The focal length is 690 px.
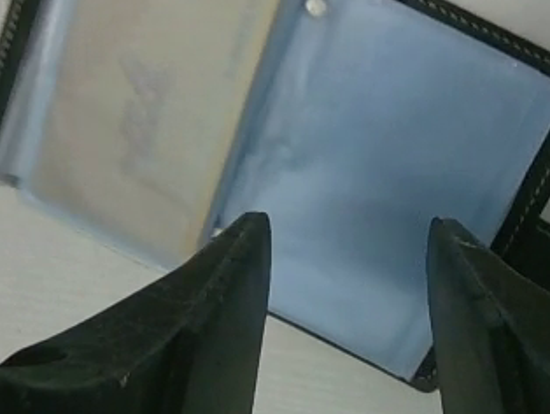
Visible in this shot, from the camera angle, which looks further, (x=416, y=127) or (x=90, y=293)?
(x=90, y=293)

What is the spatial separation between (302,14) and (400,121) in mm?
38

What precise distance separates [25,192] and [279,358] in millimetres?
92

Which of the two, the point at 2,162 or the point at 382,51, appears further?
the point at 2,162

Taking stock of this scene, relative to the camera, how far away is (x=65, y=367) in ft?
0.235

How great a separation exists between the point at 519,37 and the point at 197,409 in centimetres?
13.0

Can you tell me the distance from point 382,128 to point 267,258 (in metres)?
0.052

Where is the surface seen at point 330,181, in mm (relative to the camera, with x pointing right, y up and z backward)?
(15, 7, -187)

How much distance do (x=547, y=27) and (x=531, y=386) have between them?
131 mm

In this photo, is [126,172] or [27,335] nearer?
[126,172]

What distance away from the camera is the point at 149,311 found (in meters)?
0.095

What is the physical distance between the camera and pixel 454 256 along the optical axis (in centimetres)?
11.4

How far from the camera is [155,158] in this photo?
197mm

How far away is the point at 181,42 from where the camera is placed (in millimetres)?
185

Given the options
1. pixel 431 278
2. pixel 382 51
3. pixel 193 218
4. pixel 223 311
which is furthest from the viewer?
pixel 193 218

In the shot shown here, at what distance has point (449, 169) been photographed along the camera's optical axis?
0.176m

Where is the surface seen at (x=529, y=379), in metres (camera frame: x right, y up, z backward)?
(0.024, -0.016, -0.064)

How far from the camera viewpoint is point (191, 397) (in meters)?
0.082

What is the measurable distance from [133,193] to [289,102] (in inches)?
2.11

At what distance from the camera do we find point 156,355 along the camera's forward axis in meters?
0.077

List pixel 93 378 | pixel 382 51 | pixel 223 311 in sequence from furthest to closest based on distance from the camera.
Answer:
pixel 382 51
pixel 223 311
pixel 93 378

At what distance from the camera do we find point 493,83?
0.165 m

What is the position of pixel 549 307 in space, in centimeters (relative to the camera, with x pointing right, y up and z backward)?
(3.7, -1.4, -9.1)
